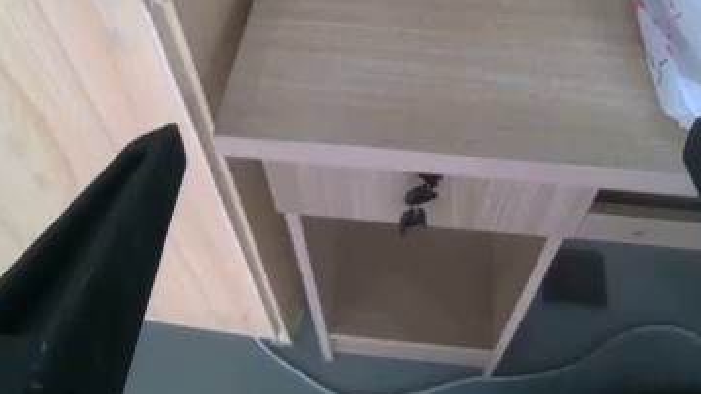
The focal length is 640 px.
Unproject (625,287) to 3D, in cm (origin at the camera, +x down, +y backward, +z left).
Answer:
(16.8, -119.8, -51.2)

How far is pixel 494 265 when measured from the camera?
3.466 feet

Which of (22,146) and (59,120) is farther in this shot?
(22,146)

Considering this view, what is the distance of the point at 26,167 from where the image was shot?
2.330ft

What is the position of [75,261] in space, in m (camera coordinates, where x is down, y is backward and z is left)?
(0.010, -0.099, 0.041)

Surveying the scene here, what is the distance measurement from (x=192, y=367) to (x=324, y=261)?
1.286ft

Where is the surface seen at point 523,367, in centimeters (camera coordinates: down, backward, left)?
(29.5, -112.7, -30.1)

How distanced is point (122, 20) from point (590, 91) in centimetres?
37.5

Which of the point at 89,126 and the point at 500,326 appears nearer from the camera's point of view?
the point at 89,126

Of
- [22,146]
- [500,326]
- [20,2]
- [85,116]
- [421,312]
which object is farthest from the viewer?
[421,312]

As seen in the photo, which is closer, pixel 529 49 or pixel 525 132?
pixel 525 132

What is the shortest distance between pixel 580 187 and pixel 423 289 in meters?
0.596

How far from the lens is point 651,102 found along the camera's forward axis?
0.525 metres

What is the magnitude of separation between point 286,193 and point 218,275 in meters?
0.314

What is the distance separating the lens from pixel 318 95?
537mm

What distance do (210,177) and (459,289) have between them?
1.827ft

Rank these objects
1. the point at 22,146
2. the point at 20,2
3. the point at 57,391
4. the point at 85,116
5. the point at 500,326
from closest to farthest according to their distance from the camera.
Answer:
the point at 57,391 < the point at 20,2 < the point at 85,116 < the point at 22,146 < the point at 500,326

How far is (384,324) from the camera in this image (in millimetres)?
1055

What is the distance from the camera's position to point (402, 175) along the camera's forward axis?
0.544m

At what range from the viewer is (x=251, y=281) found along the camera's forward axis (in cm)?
87.7

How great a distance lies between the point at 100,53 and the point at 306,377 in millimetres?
760

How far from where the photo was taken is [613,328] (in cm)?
115.6

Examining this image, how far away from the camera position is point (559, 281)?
1.211 meters
